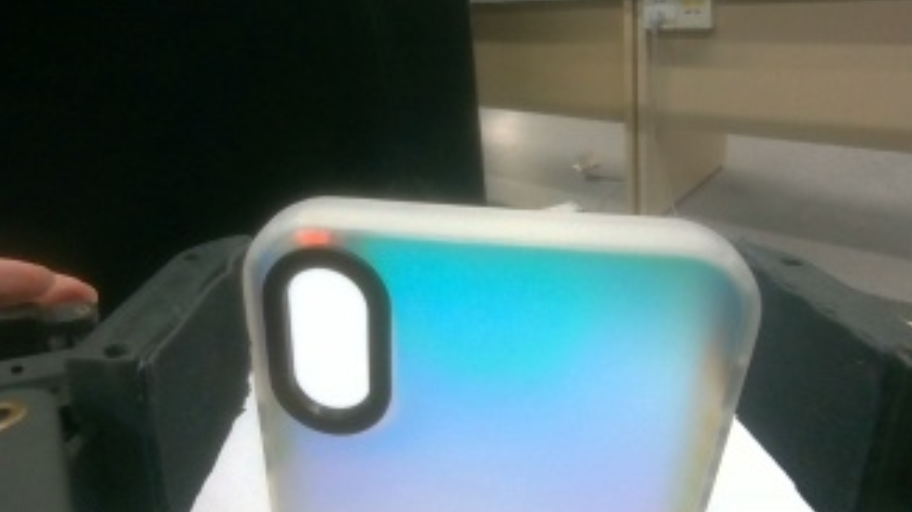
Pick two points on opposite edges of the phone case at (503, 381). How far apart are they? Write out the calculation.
Real size ≈ 6.6 cm
Edges: (255, 381), (739, 381)
Size in the image = 739 - 255 = 484 px
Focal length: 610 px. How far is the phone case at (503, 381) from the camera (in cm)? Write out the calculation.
Depth = focal length * real size / size in the image = 610 * 6.6 / 484 = 8.3 cm
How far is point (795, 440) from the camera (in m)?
0.085
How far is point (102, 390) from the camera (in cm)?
6.9
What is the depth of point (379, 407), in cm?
8.4
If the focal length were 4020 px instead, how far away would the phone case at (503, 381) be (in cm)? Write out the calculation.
Depth = focal length * real size / size in the image = 4020 * 6.6 / 484 = 54.8 cm
